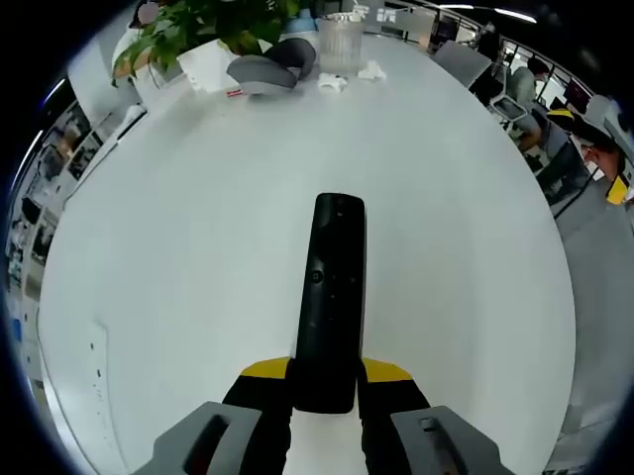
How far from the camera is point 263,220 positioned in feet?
0.540

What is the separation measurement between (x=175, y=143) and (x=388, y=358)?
0.368 metres

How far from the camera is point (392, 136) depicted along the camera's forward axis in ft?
0.687

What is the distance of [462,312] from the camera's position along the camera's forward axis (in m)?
0.135

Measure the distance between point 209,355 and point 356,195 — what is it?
17.5 centimetres

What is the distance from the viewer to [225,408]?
0.053 meters

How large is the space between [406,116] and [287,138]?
16.9 centimetres

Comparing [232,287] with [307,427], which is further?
[232,287]

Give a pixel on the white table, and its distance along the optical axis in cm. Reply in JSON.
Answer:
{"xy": [178, 218], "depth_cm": 16.8}

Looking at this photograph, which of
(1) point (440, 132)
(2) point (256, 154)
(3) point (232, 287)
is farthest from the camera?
(1) point (440, 132)

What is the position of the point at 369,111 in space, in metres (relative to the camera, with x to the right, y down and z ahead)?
(0.058, -0.192, 0.231)

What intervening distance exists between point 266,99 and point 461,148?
0.291m

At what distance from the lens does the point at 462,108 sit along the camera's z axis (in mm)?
266

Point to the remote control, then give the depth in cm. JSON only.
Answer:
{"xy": [331, 297], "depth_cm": 11.9}

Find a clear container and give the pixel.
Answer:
(340, 45)

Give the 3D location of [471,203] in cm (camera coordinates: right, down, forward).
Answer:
(14.8, -5.2, 17.5)

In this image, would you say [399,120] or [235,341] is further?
[399,120]

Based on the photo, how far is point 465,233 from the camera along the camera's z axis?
0.530 feet

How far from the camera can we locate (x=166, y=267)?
0.486 ft

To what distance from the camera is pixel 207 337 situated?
128 millimetres
